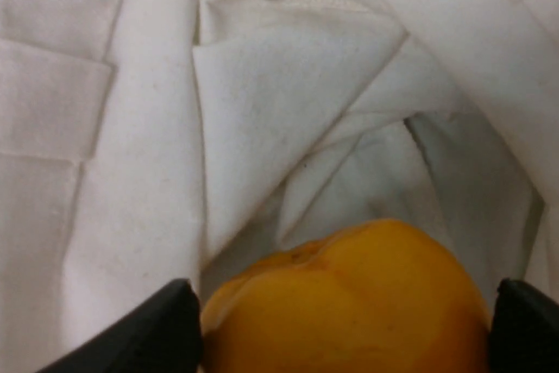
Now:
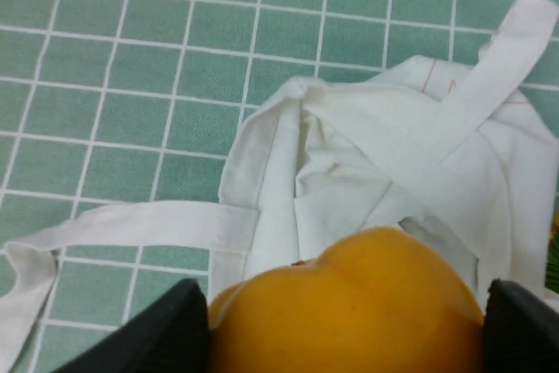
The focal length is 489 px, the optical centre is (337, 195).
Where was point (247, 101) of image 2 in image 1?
out of view
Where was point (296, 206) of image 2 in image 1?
[200, 65]
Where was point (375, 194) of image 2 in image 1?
[369, 58]
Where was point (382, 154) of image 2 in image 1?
out of view
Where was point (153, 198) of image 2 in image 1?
out of view
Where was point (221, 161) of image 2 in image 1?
out of view
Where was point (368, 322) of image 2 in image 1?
moved
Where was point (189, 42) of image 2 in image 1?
out of view
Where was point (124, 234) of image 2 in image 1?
out of view
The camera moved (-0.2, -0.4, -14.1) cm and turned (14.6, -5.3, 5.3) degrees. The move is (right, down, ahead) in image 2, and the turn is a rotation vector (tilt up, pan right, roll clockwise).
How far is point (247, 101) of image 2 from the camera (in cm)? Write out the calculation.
Same point in image 1: out of view, so can't triangulate
Depth ≈ 33.8 cm
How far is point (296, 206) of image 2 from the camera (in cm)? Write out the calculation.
Same point in image 1: (200, 65)
Lens distortion: small
Corrected for the turn = (200, 65) rotated by (-14.6, 5.3, -5.3) degrees = (246, 204)
Disparity in x = 246 - 296 = -50 px
Pixels from centre = 246 - 337 = -91 px
Depth = (focal length × move right - pixels from centre × move ahead) / disparity = (489 × (-0.2) - (-91) × (-14.1)) / (-50) = (-97.8 - 1283.1) / (-50) = -1380.9 / (-50) = 27.6 cm
